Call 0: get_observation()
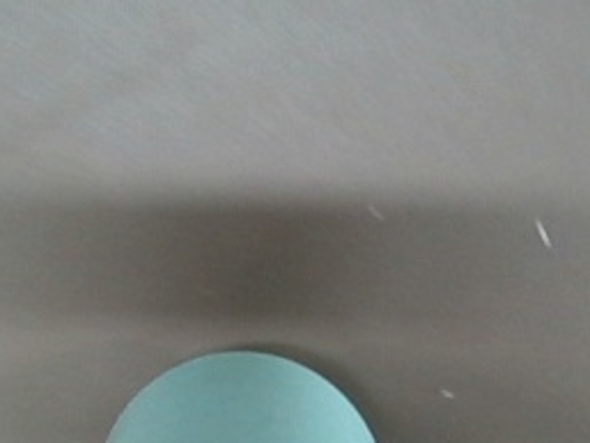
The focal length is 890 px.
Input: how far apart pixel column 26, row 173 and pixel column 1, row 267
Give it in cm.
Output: 2.3
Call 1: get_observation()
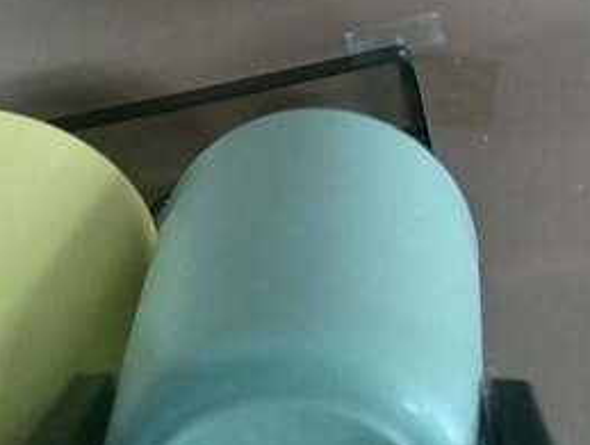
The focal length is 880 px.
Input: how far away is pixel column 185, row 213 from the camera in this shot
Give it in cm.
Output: 17.3
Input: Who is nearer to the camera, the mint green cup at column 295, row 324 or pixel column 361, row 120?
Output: mint green cup at column 295, row 324
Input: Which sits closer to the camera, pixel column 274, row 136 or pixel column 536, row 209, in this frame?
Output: pixel column 274, row 136
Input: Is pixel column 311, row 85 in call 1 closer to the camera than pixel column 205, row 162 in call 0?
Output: no
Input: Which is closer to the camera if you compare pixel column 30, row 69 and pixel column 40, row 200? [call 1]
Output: pixel column 40, row 200
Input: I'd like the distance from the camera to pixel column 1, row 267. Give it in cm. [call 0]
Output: 21.3
